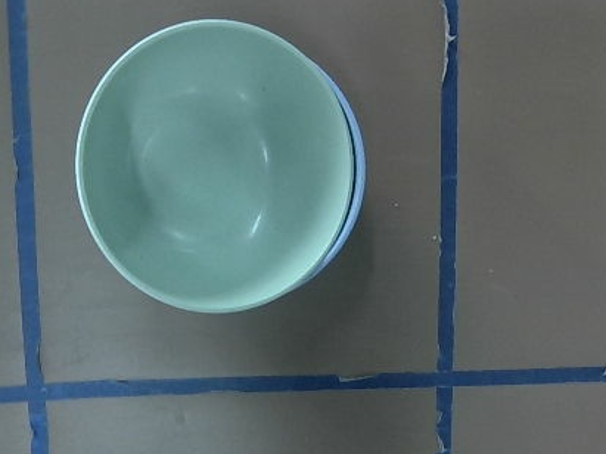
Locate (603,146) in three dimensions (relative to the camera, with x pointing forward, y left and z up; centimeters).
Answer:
(41.2, -17.8, 4.8)

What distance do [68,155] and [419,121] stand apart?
7.92 inches

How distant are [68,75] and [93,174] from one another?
0.082 m

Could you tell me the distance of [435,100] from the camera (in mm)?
401

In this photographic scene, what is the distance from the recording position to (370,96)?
0.397 meters

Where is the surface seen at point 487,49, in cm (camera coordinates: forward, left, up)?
(40.1, -10.6, 10.3)

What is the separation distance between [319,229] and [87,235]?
0.441 feet

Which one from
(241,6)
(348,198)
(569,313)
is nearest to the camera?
(348,198)

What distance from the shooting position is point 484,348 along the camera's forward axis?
1.358 ft

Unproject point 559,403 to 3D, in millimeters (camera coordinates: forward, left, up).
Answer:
(421, -157, -108)

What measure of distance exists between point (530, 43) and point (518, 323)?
0.542 ft

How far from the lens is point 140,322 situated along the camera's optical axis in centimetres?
39.3

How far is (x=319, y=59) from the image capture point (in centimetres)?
39.3

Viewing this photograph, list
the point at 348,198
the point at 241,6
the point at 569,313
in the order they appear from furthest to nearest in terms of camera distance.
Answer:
the point at 569,313 > the point at 241,6 > the point at 348,198

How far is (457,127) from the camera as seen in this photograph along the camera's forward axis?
40.3cm

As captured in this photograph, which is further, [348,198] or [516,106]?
[516,106]

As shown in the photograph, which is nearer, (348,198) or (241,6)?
(348,198)

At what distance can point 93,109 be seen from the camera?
31.8 cm

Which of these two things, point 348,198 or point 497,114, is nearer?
point 348,198

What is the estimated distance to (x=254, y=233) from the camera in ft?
1.258

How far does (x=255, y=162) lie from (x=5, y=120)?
0.463 ft

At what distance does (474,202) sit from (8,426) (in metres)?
0.302

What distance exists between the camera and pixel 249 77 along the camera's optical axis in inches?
14.04
